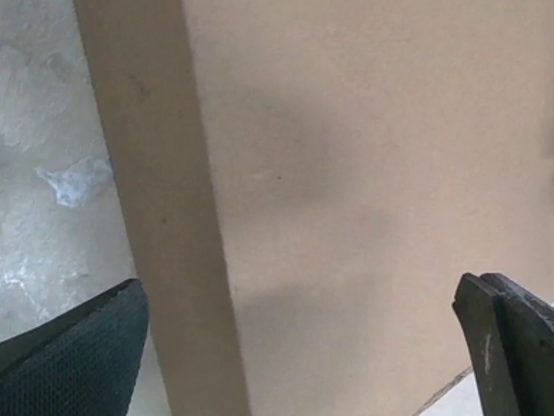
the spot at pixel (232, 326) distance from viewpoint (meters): 0.159
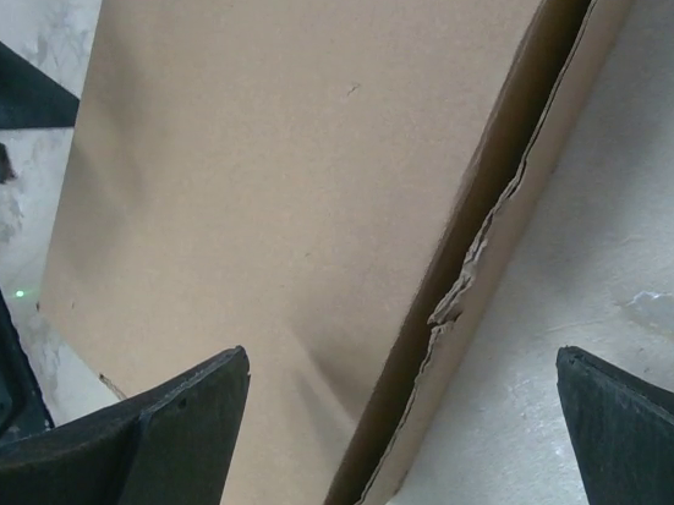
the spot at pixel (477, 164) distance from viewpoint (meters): 0.132
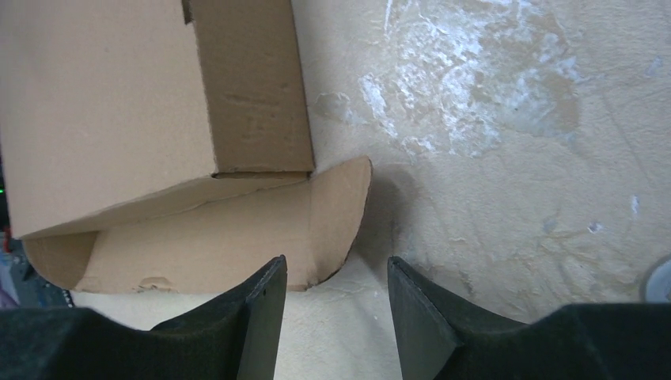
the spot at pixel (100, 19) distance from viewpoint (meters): 0.173
